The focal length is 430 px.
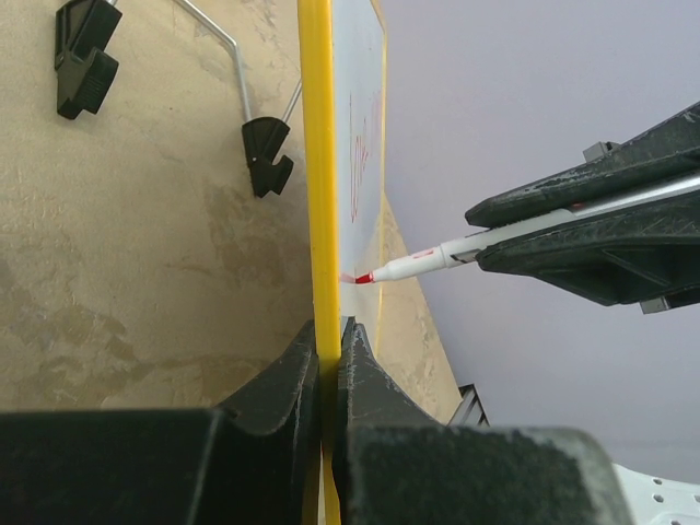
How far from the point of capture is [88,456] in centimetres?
3.2

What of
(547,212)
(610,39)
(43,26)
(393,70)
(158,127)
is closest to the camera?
(547,212)

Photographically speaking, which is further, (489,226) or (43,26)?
(43,26)

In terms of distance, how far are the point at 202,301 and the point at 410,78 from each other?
534 mm

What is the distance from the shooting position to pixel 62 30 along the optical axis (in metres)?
0.23

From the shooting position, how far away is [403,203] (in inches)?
26.75

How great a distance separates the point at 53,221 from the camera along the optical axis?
20.0 centimetres

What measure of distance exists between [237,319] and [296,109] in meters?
0.29

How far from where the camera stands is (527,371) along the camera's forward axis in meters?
0.63

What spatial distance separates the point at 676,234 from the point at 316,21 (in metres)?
0.12

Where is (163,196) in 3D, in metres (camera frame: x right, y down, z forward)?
(-0.121, -0.043, 0.264)

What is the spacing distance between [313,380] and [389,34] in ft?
2.28

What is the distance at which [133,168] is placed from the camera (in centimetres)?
25.2

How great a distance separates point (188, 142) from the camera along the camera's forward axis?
0.994ft

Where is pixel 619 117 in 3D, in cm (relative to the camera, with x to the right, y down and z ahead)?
(34.2, -19.3, 54.9)

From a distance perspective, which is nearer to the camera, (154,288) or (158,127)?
(154,288)

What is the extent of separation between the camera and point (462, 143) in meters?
0.63

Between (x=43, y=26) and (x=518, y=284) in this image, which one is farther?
(x=518, y=284)

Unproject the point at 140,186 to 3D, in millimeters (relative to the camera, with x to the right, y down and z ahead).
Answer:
(-129, -47, 252)

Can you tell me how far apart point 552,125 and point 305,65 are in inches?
23.32

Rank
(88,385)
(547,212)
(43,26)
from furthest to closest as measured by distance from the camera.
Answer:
(43,26)
(88,385)
(547,212)

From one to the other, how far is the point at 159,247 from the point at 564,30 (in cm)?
59.3

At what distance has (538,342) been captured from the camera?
24.24 inches
